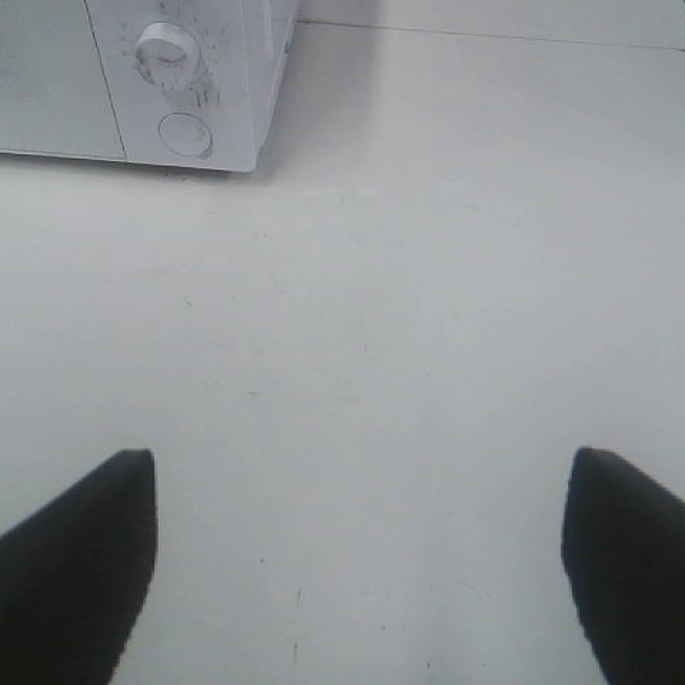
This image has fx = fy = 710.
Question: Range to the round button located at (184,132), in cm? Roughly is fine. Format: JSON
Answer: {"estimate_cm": 49}

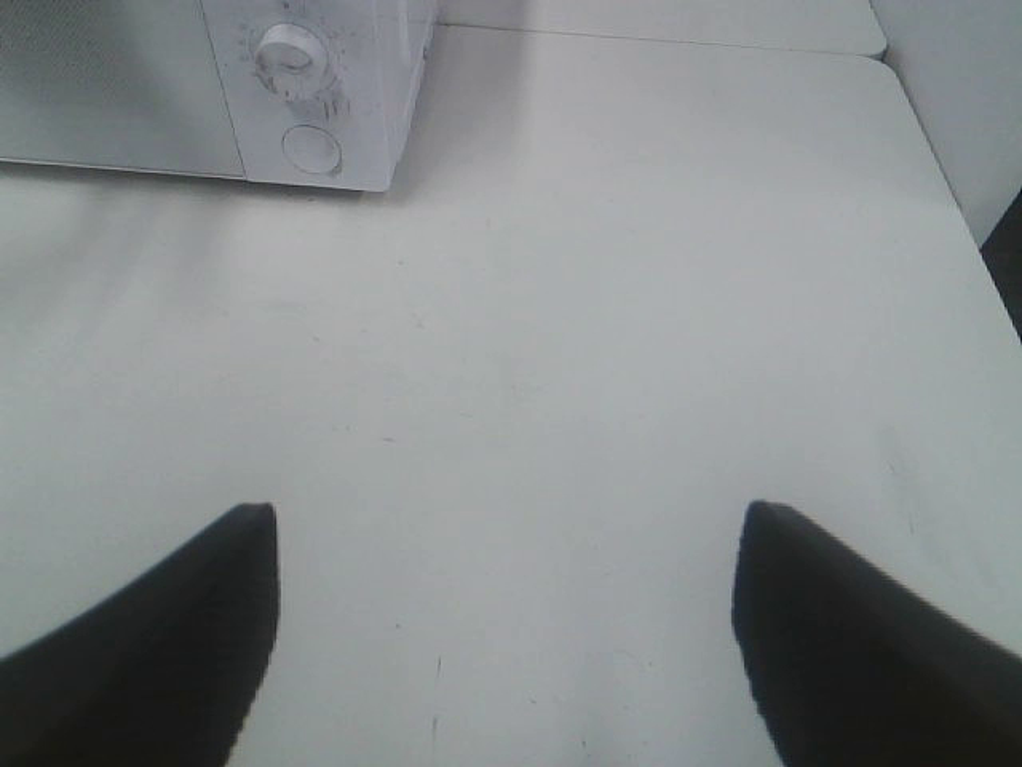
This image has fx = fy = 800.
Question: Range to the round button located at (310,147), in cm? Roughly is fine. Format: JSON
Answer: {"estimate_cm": 49}

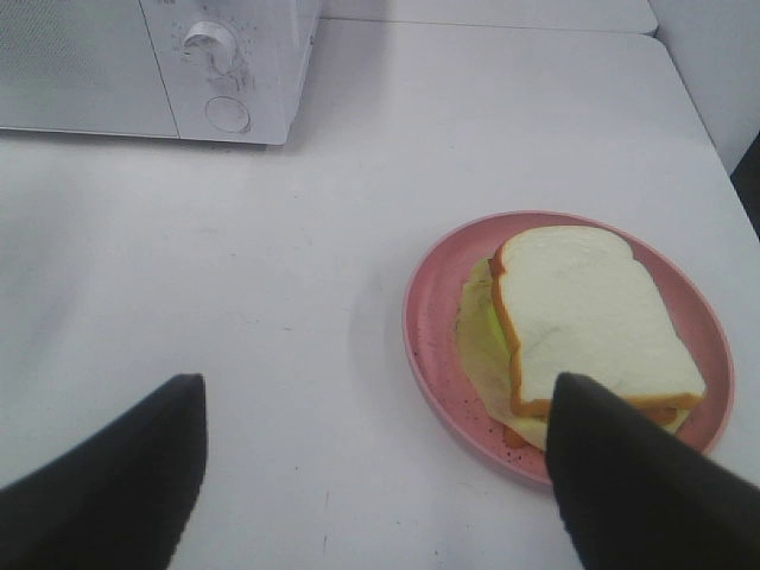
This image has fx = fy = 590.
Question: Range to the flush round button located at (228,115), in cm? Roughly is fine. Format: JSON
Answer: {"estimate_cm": 49}

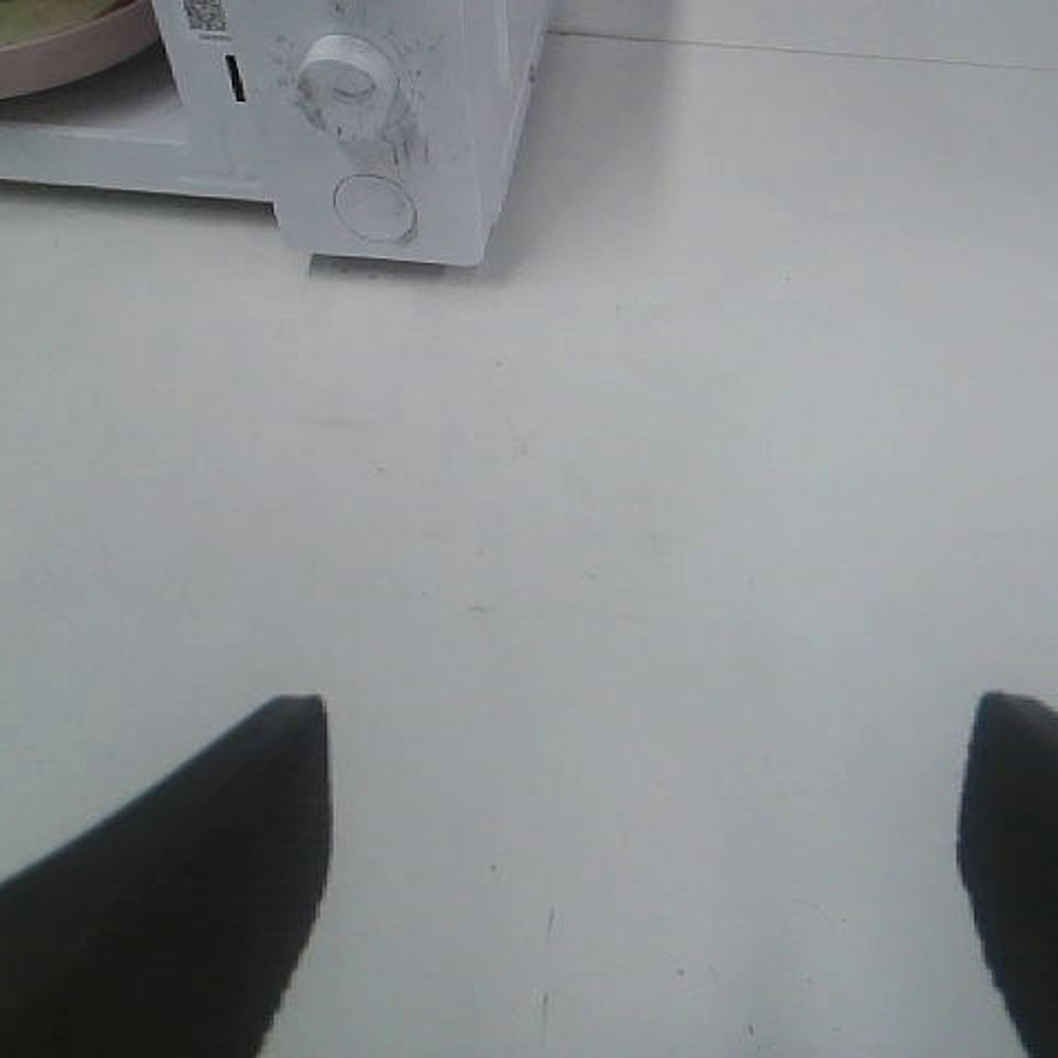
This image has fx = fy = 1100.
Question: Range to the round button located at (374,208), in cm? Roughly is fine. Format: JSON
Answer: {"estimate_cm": 49}

